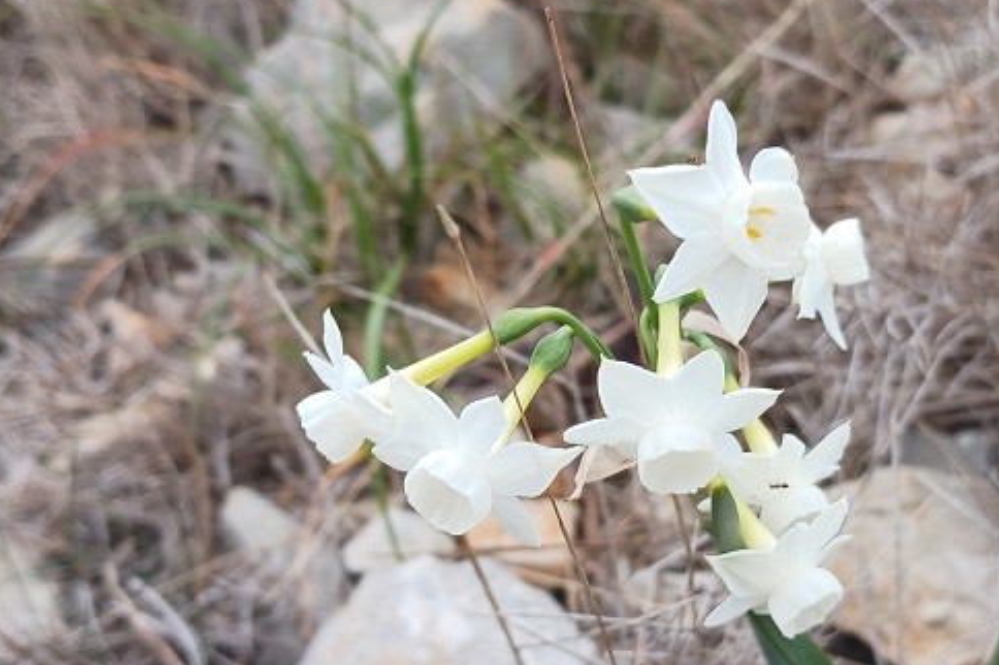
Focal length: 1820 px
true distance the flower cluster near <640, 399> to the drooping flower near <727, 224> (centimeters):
2
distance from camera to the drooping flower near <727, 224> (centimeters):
18
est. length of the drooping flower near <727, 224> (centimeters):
2
